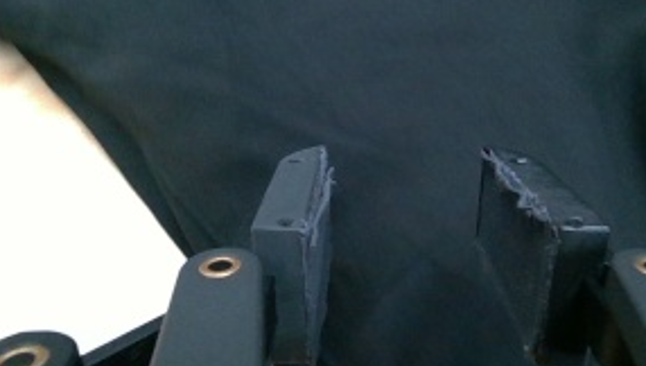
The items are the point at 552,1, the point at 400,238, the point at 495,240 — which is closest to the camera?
the point at 495,240

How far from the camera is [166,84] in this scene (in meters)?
0.134

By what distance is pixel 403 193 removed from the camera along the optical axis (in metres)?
0.132

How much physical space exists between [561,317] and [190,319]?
0.177 feet

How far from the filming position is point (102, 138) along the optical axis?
0.435 ft

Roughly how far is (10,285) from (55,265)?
0.010 metres

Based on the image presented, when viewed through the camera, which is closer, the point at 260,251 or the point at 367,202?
the point at 260,251

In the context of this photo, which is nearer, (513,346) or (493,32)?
(513,346)

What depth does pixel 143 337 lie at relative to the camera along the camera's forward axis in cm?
6.8

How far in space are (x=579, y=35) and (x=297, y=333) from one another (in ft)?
0.499

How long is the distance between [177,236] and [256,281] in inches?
2.32

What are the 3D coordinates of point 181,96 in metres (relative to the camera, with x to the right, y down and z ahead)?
(-0.037, -0.023, 0.133)

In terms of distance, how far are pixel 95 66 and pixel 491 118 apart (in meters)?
0.114

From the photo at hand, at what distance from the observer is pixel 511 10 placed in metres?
0.168

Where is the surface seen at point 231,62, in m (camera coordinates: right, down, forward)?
(-0.026, -0.035, 0.143)

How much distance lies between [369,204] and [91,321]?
73 millimetres

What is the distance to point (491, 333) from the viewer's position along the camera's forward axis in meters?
0.115

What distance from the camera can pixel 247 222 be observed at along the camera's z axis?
0.120 m

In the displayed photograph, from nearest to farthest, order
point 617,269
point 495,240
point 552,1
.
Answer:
point 617,269, point 495,240, point 552,1

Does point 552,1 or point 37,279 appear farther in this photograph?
point 552,1

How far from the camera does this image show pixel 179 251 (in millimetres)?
123

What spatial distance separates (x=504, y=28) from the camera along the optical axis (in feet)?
0.542

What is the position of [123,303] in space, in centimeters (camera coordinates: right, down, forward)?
(-4.8, 2.9, 12.2)
